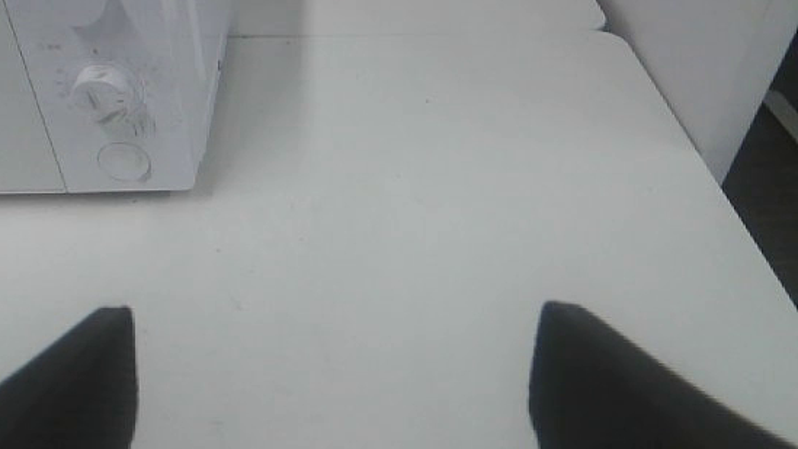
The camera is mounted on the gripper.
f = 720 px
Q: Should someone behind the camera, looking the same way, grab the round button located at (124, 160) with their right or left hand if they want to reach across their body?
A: Right.
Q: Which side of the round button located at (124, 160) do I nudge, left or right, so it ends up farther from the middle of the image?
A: Right.
